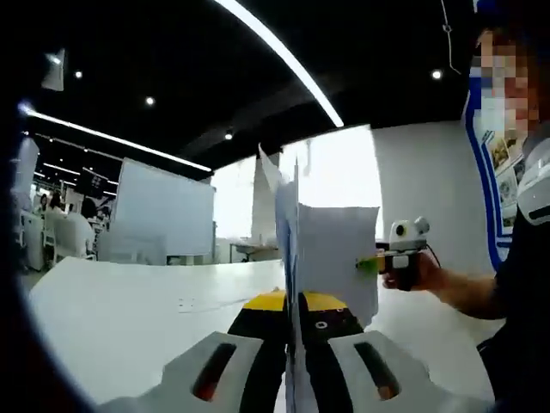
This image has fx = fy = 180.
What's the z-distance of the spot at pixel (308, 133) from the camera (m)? around 3.21 meters
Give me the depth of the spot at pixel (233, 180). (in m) around 4.10 meters
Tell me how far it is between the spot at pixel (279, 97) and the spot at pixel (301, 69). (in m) around 0.91 meters
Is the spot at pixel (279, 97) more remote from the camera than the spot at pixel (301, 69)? yep
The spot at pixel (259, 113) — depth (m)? around 2.64 meters
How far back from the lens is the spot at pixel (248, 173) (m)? around 3.86 meters
